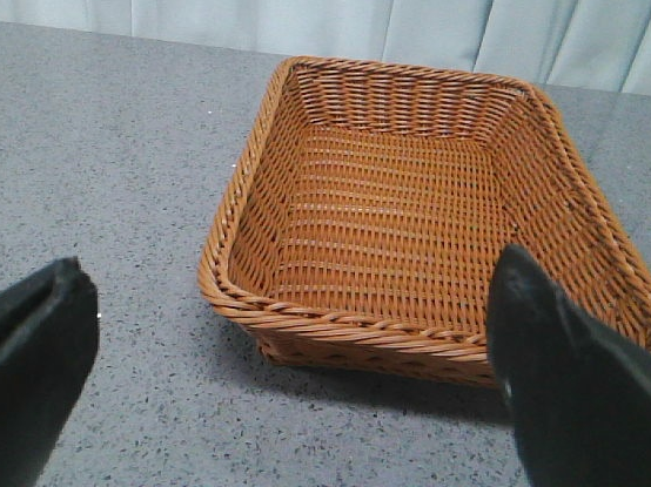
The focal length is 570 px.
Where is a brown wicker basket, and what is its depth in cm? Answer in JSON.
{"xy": [425, 218], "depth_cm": 43.7}
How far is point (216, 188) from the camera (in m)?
0.47
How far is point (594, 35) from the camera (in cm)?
69.5
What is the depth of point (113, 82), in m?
0.61
